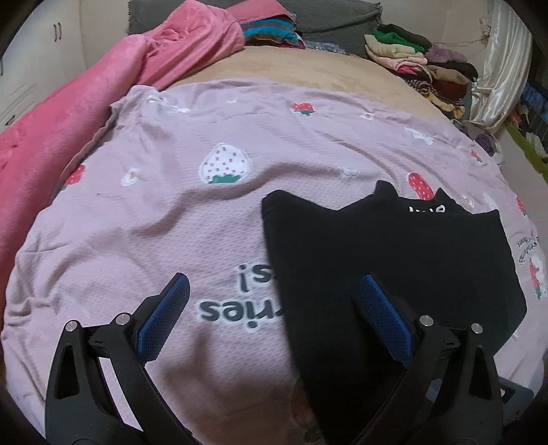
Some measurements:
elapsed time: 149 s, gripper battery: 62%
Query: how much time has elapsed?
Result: 149 s
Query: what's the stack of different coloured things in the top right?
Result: a pile of folded clothes or fabric
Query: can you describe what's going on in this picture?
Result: a black piece of clothing is spread out on a bed with a pale pinkish-purple patterned cover, and black and blue gripper fingers reach in from the bottom. there's a bright pink cloth bunched up on the left, and a pile of folded clothes in the back right corner.
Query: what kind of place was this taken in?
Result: it looks like a bedroom.
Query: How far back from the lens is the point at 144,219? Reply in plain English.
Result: I'd estimate 16.4 centimetres.
